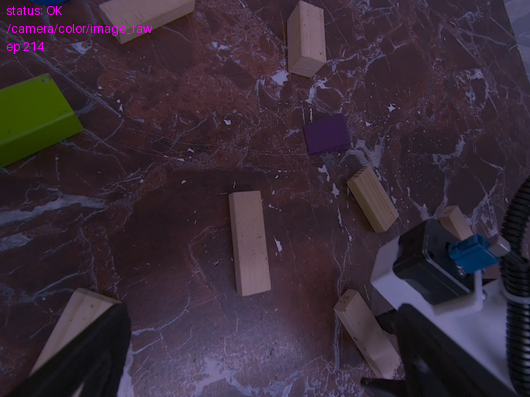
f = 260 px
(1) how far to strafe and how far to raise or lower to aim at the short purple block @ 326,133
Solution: Right: 6.4cm, up: 0.1cm
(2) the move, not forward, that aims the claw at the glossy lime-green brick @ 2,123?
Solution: Left: 15.0cm, up: 4.3cm
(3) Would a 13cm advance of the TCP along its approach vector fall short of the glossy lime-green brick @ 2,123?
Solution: No
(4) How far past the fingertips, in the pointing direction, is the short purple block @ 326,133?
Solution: About 18.9cm
